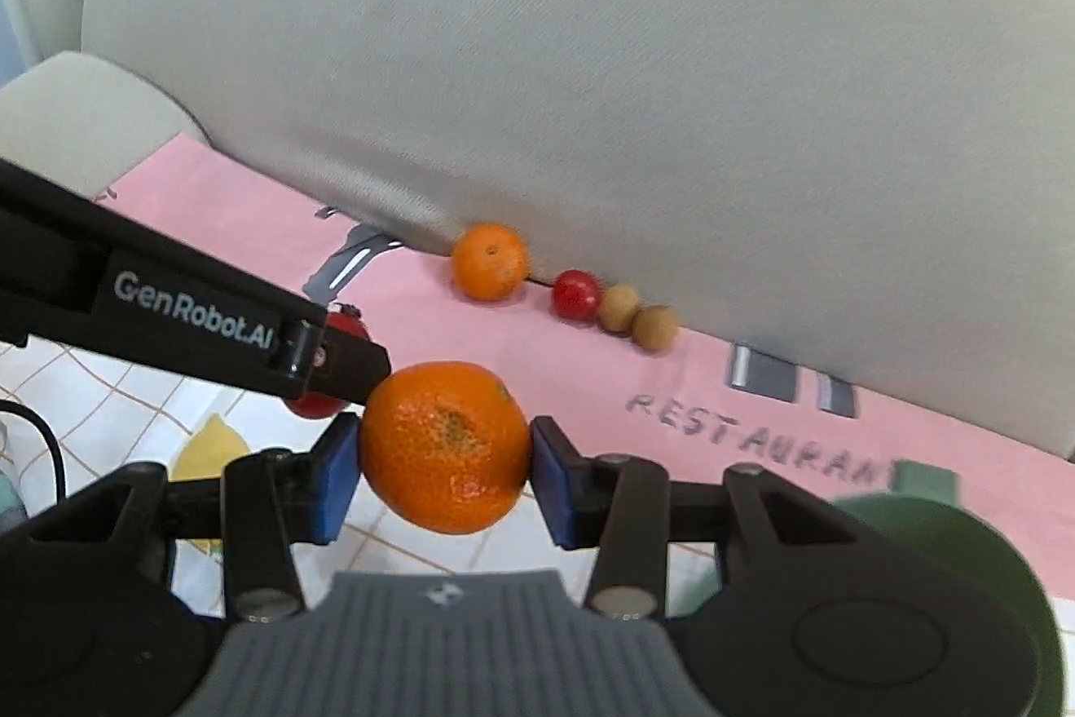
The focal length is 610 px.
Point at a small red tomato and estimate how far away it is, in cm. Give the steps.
Pixel: (576, 294)
Edges: (551, 290), (600, 301)
Span in the image = √((600 - 551)² + (301 - 290)²) = 50 px
Actual span ≈ 2.8 cm
Depth = focal length × actual span / span in the image = 610 × 2.8 / 50 = 34.2 cm
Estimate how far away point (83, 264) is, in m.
0.06
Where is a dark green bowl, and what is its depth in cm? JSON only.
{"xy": [945, 539], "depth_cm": 15.1}
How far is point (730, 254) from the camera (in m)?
0.31
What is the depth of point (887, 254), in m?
0.27
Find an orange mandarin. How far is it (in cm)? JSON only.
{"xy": [446, 447], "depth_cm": 12.2}
